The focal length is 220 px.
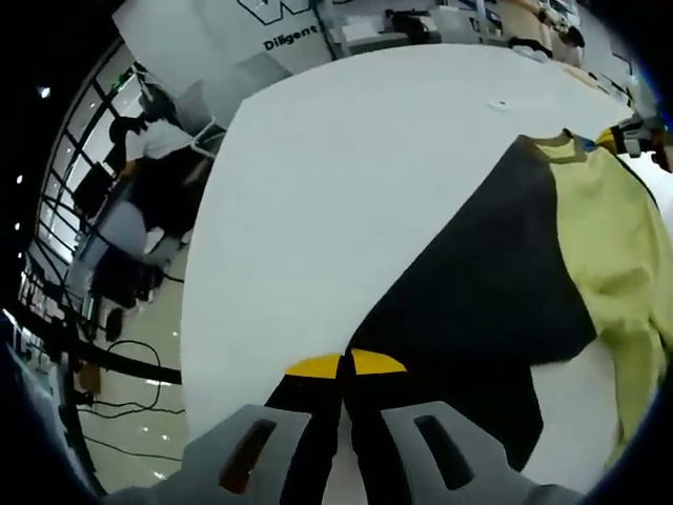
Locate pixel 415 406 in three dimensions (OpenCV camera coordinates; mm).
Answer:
(26, 53, 60)

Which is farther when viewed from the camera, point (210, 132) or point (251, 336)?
point (210, 132)

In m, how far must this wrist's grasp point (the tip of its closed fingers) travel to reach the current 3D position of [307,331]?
0.03

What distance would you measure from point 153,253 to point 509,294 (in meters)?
1.88

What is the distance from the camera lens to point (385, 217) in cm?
17.4

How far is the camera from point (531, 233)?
0.399ft

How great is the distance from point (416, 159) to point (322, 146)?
0.12 metres

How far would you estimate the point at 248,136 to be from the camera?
1.173 ft

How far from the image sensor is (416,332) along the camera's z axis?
0.358ft

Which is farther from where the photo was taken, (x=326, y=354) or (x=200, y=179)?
(x=200, y=179)

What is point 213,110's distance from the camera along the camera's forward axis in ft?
3.70

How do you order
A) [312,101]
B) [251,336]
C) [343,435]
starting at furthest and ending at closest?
[312,101], [251,336], [343,435]

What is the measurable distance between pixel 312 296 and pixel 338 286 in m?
0.02

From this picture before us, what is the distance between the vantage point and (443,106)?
9.39 inches

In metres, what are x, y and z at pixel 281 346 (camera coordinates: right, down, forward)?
(-0.043, 0.067, 0.145)

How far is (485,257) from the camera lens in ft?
0.41

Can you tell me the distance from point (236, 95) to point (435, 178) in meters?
1.60

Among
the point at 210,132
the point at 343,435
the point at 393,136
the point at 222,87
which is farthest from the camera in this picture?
the point at 210,132

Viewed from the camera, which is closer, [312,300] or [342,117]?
[312,300]

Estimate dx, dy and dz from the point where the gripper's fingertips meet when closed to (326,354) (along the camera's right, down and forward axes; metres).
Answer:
(-0.007, 0.015, 0.011)

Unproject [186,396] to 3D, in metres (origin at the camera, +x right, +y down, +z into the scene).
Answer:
(-0.147, 0.136, 0.140)

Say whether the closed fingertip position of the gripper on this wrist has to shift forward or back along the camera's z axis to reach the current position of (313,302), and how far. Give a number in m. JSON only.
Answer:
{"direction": "forward", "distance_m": 0.031}

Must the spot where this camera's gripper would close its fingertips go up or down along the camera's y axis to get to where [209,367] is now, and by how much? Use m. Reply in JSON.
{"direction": "down", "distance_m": 0.049}

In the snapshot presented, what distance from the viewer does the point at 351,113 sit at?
28.2 centimetres

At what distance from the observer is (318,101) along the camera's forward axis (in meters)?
0.35

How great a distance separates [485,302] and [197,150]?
1.54 m

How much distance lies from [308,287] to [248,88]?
161.3 centimetres
